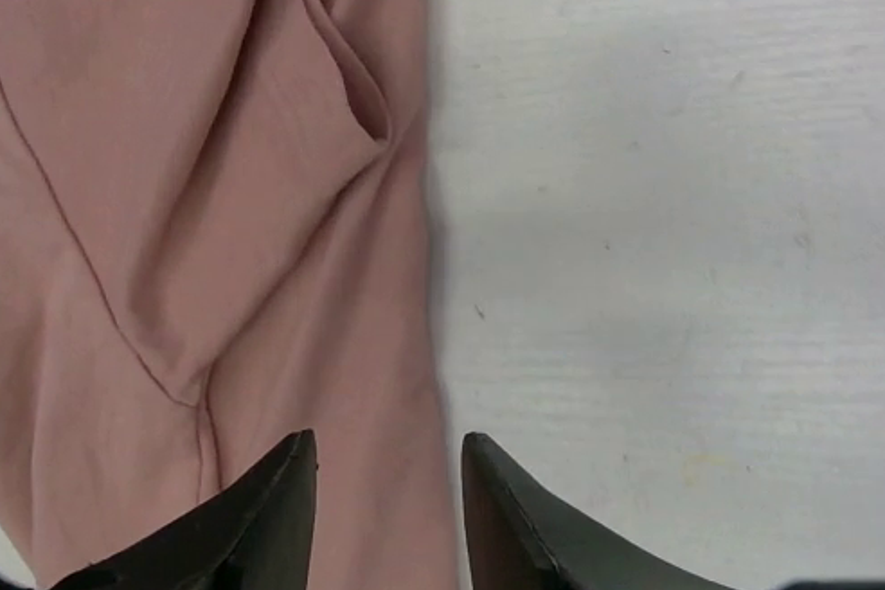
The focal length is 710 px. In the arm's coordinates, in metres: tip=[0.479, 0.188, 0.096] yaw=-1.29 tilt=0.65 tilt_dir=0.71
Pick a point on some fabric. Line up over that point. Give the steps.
Fabric: at (130, 143)
Spot straight below the gripper: (468, 348)
Gap right in the image: about -0.109 m
Gap up in the image: about 0.063 m
Image right, in the arm's axes = (cos(yaw), sin(yaw)) = (cos(-1.29), sin(-1.29)) = (0.277, -0.961)
Image up, in the arm's axes = (-sin(yaw), cos(yaw)) = (0.961, 0.277)
Move = gap right * image right + gap up * image up = -0.109 * (0.277, -0.961) + 0.063 * (0.961, 0.277) = (0.030, 0.122) m
New position = tip + move = (0.479, 0.188) + (0.030, 0.122) = (0.509, 0.310) m
Length of the move = sqrt(0.030^2 + 0.122^2) = 0.126 m
Lined up before moving (within 0.02 m)? 0.126 >= 0.02, so no
